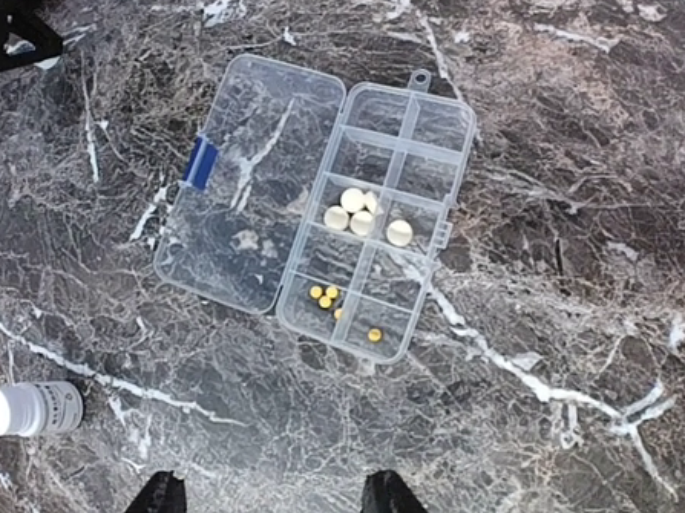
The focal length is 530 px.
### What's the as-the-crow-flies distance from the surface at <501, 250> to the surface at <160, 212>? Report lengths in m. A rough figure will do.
0.19 m

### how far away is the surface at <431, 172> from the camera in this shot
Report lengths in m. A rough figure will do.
0.24 m

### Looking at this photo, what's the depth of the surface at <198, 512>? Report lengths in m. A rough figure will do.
0.26 m

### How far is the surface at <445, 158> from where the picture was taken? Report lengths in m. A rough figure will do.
0.24 m

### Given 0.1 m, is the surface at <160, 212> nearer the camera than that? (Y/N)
N

